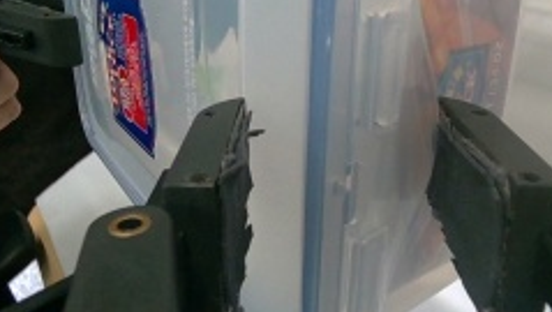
dist the surface at column 294, row 125 to the surface at column 289, row 58 in centimetres? Return JSON.
Answer: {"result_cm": 1.3}
Could you check which is nearer to the camera, the surface at column 289, row 58 or the surface at column 536, row 227? Return JSON.
Answer: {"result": "surface at column 536, row 227"}
Quick one: the surface at column 202, row 206 nearer the lens than the surface at column 294, row 125? Return JSON.
Answer: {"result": true}
What's the z-distance of the surface at column 488, row 211 from the camera in centimetres? Return JSON.
Answer: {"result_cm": 7.7}
Depth reading at the surface at column 319, row 146 in centimetres? Return JSON.
Answer: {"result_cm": 9.0}
Estimate depth: the surface at column 546, row 243. Measure in centimetres. Return JSON.
Answer: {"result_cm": 7.2}
Find the distance between the surface at column 202, row 206 and the surface at column 488, row 211. Measure in centimetres. Return JSON.
Answer: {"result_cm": 4.4}
dist the surface at column 319, row 146 to the surface at column 546, row 243 in centimetres? Return JSON.
Answer: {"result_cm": 3.9}
